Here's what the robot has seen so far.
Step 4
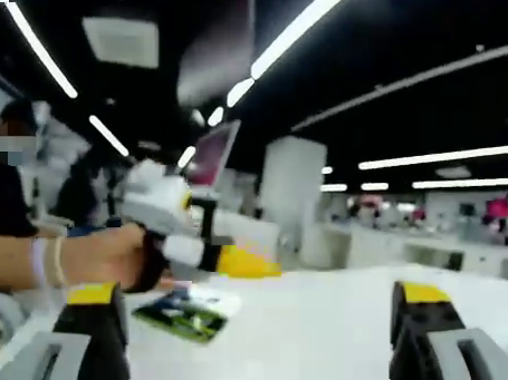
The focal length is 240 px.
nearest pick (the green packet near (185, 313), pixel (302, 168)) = green packet near (185, 313)
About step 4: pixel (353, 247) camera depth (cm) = 290
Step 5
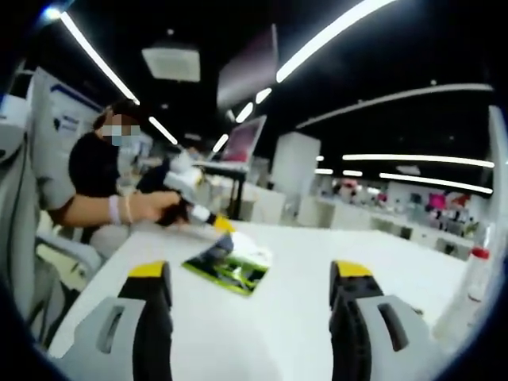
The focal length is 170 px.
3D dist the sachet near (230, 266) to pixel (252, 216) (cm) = 181
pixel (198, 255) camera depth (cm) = 28
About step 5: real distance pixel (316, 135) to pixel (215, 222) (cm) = 519
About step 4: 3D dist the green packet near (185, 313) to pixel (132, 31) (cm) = 277
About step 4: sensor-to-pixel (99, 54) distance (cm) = 230
